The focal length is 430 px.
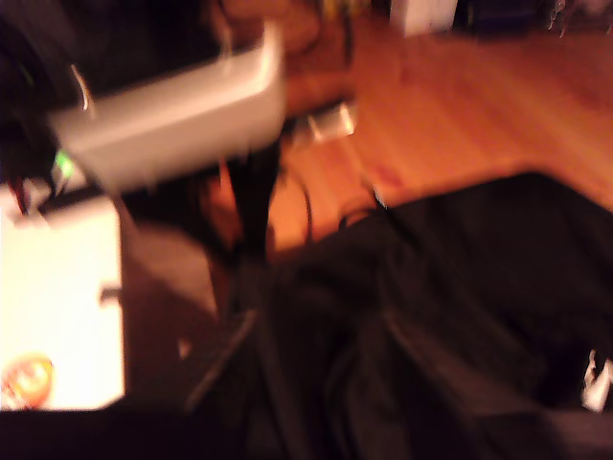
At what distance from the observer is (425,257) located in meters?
0.40

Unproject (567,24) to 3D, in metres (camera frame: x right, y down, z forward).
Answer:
(0.441, -0.356, 0.755)

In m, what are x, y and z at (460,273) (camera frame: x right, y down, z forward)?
(0.131, 0.039, 0.386)

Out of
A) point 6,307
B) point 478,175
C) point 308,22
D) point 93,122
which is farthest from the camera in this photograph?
point 308,22

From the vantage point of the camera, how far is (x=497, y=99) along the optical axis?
0.61m

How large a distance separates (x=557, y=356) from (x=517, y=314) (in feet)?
0.14

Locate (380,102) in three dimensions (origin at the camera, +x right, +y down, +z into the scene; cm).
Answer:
(9.5, -17.8, 60.6)

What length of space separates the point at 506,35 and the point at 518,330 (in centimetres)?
58.8

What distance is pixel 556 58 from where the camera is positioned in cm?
69.7

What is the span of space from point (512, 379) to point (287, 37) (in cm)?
56.0

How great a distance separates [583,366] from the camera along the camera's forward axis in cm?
32.6

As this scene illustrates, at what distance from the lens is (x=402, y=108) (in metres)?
0.59

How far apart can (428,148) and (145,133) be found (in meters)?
0.46

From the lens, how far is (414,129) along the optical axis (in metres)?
0.56

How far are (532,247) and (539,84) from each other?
0.35m

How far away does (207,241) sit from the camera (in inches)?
9.60

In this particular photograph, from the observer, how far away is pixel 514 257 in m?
0.40

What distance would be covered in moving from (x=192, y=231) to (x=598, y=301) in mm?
342

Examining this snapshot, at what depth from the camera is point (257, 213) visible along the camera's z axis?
237mm

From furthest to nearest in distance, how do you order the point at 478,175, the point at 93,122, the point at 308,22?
the point at 308,22 → the point at 478,175 → the point at 93,122

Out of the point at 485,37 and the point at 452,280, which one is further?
the point at 485,37

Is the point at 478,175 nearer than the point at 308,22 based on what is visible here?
Yes

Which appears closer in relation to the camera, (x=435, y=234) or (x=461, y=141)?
(x=435, y=234)
